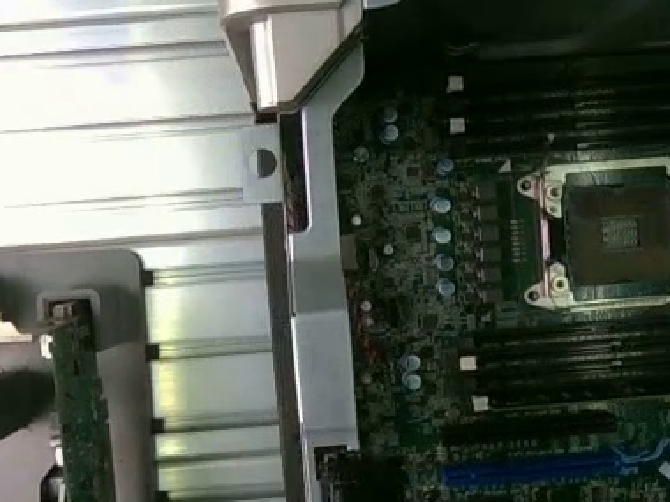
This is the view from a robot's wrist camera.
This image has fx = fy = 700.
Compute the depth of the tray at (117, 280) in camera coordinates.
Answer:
Maybe 363 millimeters.
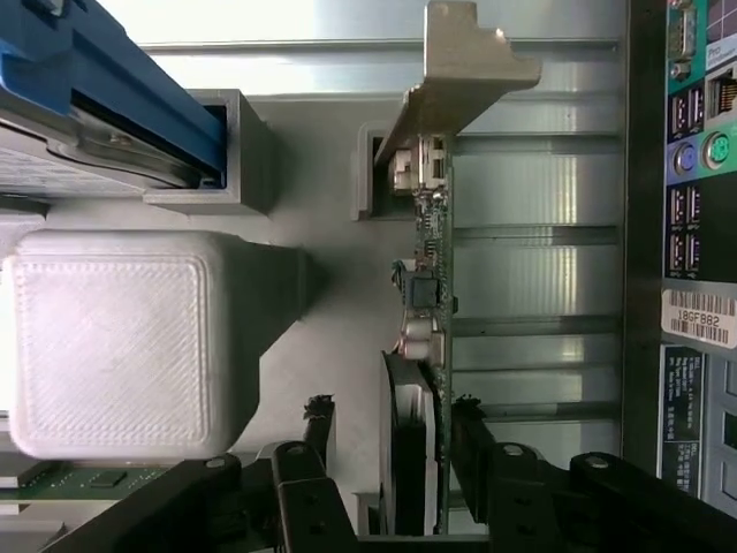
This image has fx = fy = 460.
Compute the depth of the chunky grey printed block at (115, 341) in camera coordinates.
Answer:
Maybe 52 millimeters.
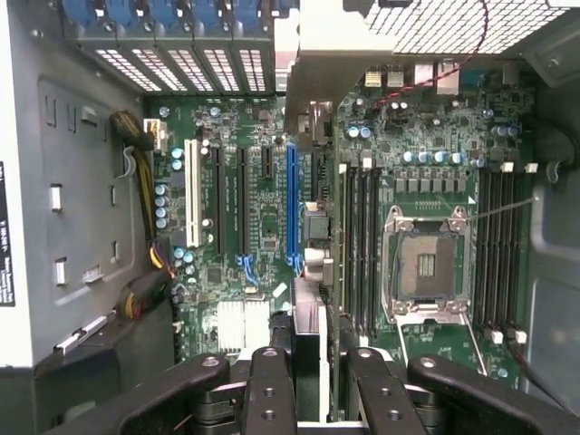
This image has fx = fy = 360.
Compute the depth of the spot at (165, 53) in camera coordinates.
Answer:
Maybe 203 millimeters.
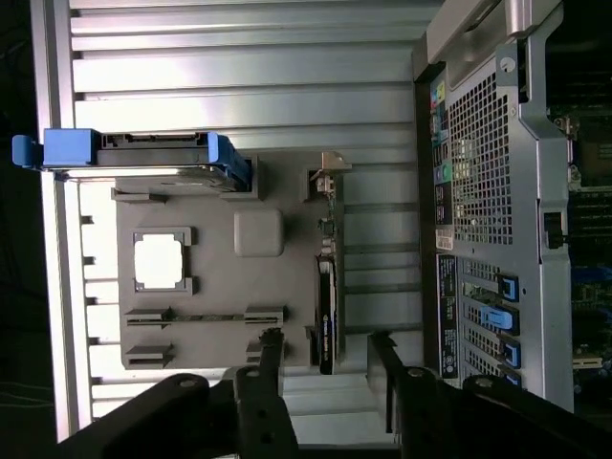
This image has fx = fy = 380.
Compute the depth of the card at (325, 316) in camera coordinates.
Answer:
Maybe 290 millimeters.
